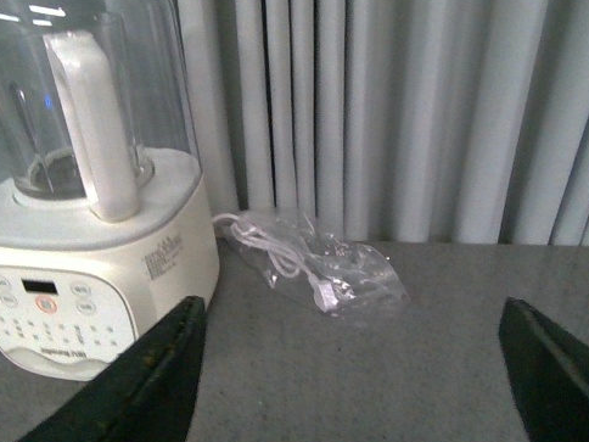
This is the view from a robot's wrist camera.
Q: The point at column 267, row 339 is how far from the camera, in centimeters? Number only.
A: 53.7
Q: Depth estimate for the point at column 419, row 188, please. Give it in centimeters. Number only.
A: 64.9
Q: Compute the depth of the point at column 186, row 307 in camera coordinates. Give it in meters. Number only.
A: 0.093
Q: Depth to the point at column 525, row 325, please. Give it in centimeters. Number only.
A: 9.0
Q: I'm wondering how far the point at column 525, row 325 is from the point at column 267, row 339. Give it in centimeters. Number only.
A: 46.6
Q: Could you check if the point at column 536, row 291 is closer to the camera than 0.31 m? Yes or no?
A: no
